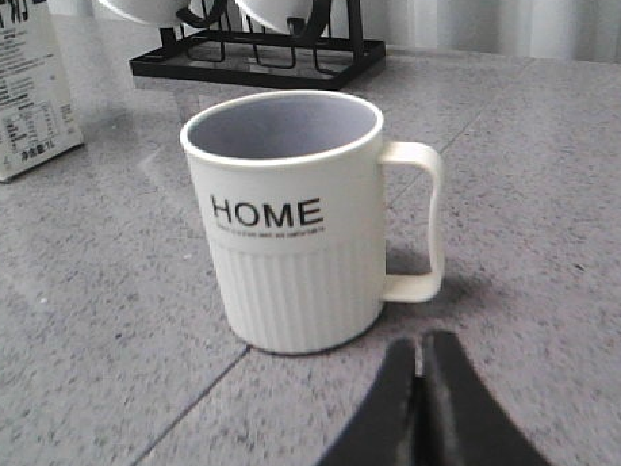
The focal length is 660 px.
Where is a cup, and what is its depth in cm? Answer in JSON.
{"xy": [287, 164], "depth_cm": 24.0}
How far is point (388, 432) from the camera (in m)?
0.082
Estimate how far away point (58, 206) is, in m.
0.427
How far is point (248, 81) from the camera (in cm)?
62.3
